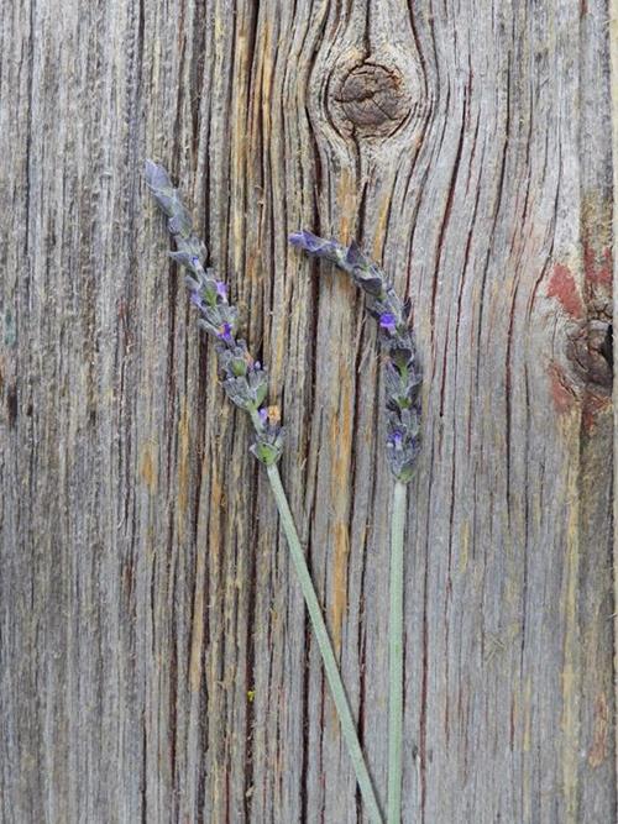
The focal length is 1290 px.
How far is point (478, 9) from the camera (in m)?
0.297
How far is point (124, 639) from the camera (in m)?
0.324
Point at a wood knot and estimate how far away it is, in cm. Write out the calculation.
Location: (370, 100)
Endpoints: (331, 105), (409, 95)
Apparent span = √((409 - 331)² + (105 - 95)²) = 79 px
True span ≈ 1.8 cm
Distance = focal length · true span / apparent span = 1290 · 1.8 / 79 = 29.4 cm
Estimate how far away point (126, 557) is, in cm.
32.4
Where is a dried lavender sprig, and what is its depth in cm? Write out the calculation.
Location: (393, 344)
Endpoints: (349, 247), (410, 477)
Apparent span = √((410 - 349)² + (477 - 247)²) = 238 px
True span ≈ 5.5 cm
Distance = focal length · true span / apparent span = 1290 · 5.5 / 238 = 29.8 cm
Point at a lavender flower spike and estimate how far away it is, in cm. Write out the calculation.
Location: (216, 319)
Endpoints: (150, 161), (276, 460)
Apparent span = √((276 - 150)² + (460 - 161)²) = 324 px
True span ≈ 7.8 cm
Distance = focal length · true span / apparent span = 1290 · 7.8 / 324 = 31.1 cm
